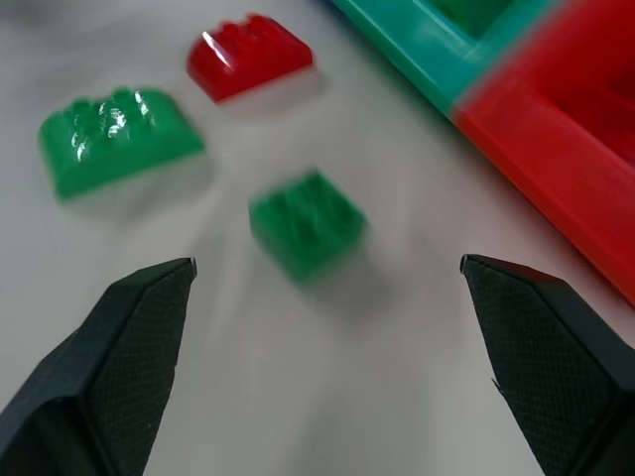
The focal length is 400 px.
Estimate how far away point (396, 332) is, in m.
0.14
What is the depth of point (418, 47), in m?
0.18
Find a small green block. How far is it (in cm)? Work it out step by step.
Position in the image: (307, 223)
Endpoints: (276, 188), (339, 262)
Apparent size = sqrt((339 - 276)^2 + (262 - 188)^2) = 97 px
Actual size: about 3.6 cm
Depth = focal length * actual size / apparent size = 400 * 3.6 / 97 = 14.8 cm
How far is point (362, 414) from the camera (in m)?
0.12
